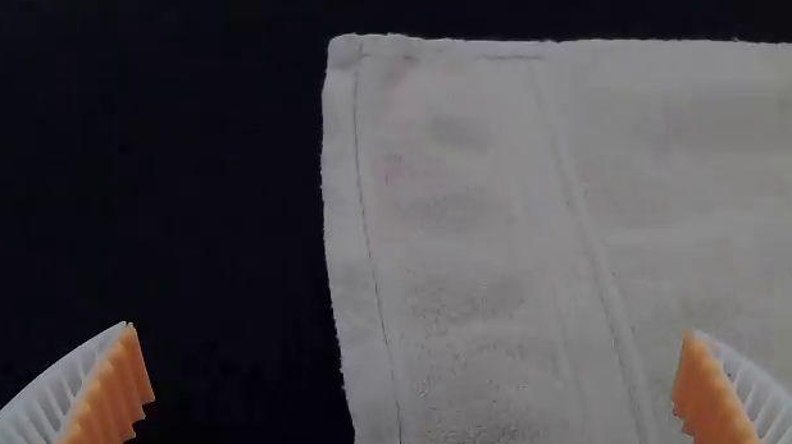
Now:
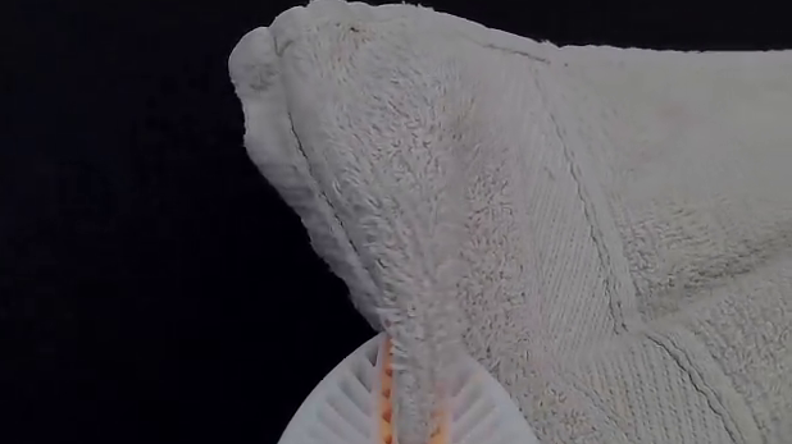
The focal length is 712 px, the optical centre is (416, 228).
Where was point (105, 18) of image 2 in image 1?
[236, 75]
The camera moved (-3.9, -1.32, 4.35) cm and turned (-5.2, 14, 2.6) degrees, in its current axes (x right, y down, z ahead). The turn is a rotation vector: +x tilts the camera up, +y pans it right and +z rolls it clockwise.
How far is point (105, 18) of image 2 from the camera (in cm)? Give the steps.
Match in image 1: (236, 75)
Lens distortion: too large to triangulate
Depth ≈ 18.6 cm
